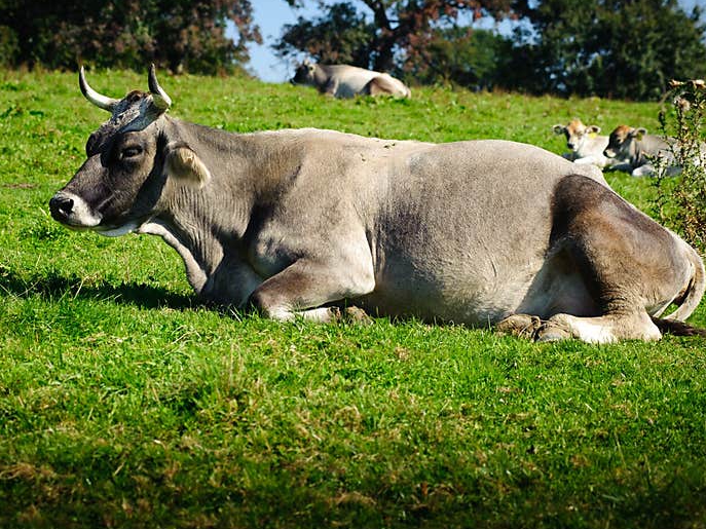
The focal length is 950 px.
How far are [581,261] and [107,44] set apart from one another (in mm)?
33277

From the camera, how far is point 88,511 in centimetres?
493

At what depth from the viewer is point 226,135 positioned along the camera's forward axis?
9377mm

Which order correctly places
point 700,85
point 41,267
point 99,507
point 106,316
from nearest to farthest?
point 99,507, point 106,316, point 41,267, point 700,85

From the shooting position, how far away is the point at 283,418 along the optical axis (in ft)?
19.3

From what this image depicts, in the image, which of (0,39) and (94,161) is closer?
(94,161)

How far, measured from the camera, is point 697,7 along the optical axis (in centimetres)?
5518

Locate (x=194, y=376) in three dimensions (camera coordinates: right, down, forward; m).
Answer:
(-1.05, 0.74, 6.28)

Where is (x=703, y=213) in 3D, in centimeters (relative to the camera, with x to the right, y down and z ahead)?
(466, -68, 1280)

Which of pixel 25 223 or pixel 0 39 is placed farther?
pixel 0 39

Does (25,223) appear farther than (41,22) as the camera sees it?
No

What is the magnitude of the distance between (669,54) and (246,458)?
53.4 meters

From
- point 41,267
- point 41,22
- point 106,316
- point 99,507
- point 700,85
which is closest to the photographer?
point 99,507

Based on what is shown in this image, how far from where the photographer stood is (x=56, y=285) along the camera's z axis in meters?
8.92

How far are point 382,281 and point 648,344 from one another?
2.36 meters

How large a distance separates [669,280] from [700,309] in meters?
1.79

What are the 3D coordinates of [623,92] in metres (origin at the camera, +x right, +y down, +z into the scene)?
(14.59, -9.28, 51.85)

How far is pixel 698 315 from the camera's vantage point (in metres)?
9.88

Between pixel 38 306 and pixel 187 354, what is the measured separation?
1.73m

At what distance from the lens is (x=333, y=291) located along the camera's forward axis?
329 inches

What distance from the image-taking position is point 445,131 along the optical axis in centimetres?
2008

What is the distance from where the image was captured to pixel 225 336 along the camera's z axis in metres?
7.36

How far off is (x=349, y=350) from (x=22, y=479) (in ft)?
9.12
